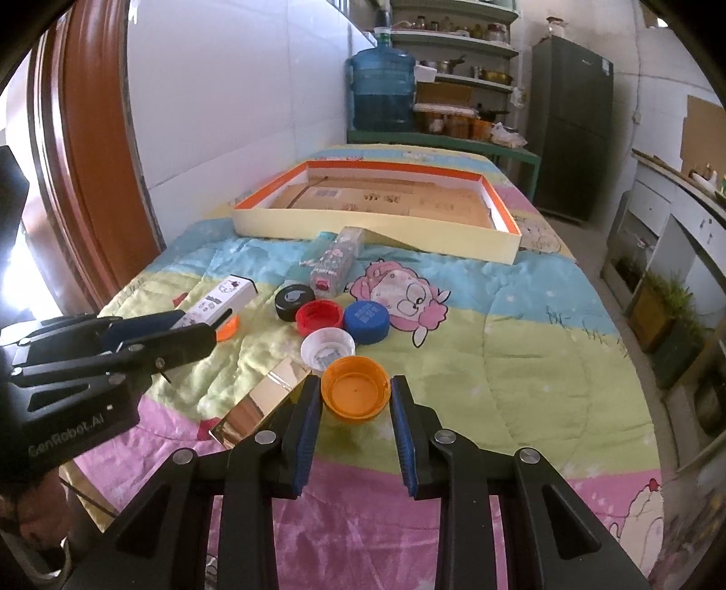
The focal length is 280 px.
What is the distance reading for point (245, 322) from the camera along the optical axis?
191 millimetres

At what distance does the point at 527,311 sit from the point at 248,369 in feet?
0.68

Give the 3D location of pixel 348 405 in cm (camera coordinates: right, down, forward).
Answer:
(-0.4, 4.1, 11.7)

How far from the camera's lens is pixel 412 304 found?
201mm

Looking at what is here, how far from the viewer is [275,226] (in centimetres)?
27.2

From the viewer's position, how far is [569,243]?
1.41 metres

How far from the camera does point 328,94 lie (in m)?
0.71

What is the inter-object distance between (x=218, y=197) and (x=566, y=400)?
19.48 inches

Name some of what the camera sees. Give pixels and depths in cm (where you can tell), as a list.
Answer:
- gold box (268,400): 12.6 cm
- clear patterned box (333,263)
- orange cap (355,395): 11.9 cm

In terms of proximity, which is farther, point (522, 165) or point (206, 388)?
point (522, 165)

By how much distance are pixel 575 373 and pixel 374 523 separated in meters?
0.16

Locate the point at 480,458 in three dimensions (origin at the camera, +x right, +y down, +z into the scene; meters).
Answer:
(0.035, 0.042, 0.066)

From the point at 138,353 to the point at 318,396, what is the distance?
0.258ft

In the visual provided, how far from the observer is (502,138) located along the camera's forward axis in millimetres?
867

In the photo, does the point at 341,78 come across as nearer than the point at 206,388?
No

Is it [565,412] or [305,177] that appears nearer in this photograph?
[565,412]

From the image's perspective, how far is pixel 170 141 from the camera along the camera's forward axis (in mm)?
257

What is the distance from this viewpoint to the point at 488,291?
0.21 metres
